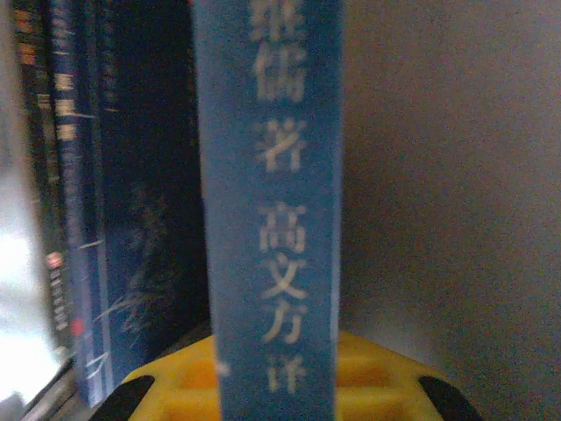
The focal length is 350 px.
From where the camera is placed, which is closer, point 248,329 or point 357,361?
point 248,329

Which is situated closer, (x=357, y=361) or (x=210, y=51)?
(x=210, y=51)

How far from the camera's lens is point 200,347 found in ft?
0.244

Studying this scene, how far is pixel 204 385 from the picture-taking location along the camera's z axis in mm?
71

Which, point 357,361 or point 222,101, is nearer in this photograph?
point 222,101

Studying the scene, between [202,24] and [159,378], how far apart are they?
0.191 feet

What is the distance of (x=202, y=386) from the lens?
7.1cm

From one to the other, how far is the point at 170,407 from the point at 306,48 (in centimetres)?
5.8

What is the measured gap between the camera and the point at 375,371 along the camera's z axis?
6.9cm

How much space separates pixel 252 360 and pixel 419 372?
36 millimetres

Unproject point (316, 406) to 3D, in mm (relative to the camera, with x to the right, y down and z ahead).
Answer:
(5, 28, 49)

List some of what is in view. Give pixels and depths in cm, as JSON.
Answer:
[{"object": "book", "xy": [267, 202], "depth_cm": 4.4}]

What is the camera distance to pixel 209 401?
0.191 feet

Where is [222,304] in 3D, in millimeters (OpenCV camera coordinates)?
(-8, 12, 46)

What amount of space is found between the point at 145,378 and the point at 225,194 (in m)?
0.042

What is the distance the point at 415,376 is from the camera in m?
0.063

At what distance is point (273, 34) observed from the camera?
0.041 metres

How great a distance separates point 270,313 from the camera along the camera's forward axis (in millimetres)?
47
